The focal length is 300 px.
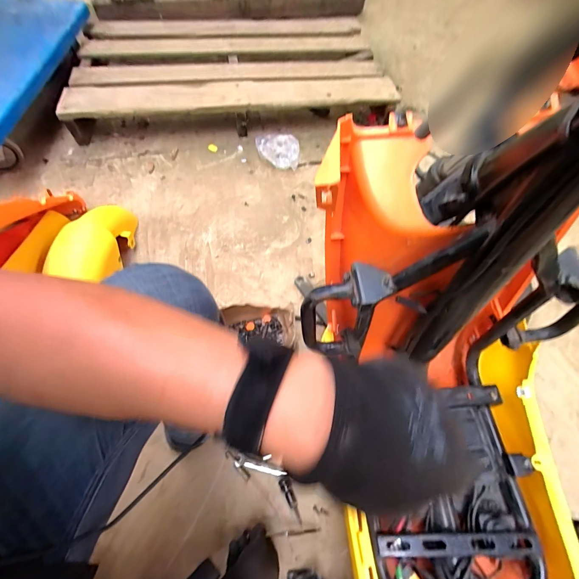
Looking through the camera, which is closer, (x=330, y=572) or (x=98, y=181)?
(x=330, y=572)

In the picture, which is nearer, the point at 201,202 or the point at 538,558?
the point at 538,558

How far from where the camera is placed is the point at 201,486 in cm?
58.5

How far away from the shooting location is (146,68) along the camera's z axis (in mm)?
1006

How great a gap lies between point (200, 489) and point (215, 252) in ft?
1.831

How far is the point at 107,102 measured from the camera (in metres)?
0.917

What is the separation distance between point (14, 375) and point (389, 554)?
1.495ft

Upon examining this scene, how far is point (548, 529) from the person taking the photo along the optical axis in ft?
1.325

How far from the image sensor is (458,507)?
0.421m

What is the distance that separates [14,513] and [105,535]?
397 millimetres

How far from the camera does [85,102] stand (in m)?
0.908

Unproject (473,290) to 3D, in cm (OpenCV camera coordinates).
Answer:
(17.7, 0.1, 28.5)

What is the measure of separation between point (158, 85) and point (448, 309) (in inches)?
45.64

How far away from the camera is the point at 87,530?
305 millimetres

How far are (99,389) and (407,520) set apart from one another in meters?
0.434

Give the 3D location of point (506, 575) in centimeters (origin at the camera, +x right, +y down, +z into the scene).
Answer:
(30.6, 40.3, 41.8)

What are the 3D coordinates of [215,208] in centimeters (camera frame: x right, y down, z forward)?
(-23.1, -25.1, 92.1)

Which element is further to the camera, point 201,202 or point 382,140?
point 201,202

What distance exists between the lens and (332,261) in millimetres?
384

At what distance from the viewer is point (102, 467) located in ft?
0.903

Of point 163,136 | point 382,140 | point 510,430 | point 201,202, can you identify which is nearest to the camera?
point 382,140

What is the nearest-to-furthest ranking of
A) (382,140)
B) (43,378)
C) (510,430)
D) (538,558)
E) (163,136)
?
(43,378) → (382,140) → (538,558) → (510,430) → (163,136)

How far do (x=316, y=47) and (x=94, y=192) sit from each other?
3.436 ft
